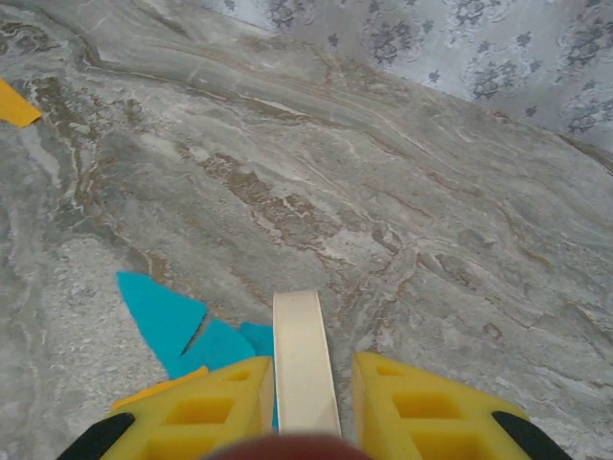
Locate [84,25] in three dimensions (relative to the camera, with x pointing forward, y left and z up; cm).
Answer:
(35.1, 21.1, 19.4)

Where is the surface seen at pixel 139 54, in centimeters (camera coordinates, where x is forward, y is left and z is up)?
(34.7, 15.8, 16.5)

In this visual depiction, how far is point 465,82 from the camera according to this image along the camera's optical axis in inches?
15.90

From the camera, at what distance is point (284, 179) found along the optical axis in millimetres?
310

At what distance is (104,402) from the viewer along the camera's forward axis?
20.6 cm

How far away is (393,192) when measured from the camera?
328 mm

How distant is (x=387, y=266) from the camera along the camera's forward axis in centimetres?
28.9

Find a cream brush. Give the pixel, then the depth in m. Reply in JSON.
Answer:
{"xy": [304, 350], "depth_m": 0.153}

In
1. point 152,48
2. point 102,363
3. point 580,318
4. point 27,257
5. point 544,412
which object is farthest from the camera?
point 152,48

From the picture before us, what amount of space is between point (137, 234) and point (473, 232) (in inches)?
10.66

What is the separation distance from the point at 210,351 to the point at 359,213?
15.7cm

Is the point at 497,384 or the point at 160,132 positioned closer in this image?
the point at 497,384

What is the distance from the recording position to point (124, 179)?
278mm

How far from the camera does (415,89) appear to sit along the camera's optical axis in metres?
0.409

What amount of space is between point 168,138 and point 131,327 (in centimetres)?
15.6

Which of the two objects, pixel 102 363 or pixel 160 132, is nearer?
pixel 102 363

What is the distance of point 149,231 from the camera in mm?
262

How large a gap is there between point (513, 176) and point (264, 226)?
25.9 centimetres
